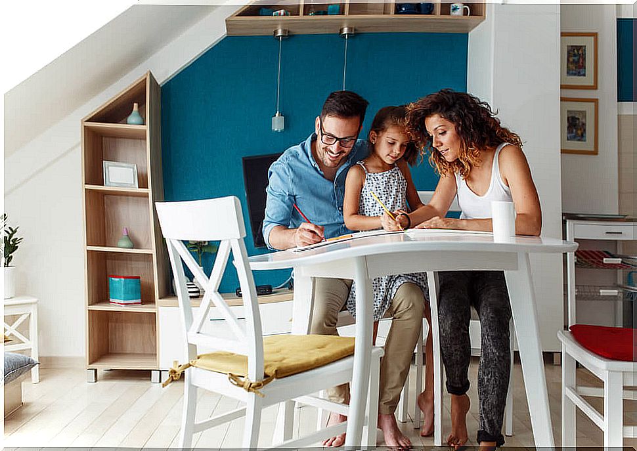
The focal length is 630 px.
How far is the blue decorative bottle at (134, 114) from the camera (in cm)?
359.4
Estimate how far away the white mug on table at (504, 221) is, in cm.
175.5
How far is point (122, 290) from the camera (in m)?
3.510
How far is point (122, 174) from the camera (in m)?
3.559
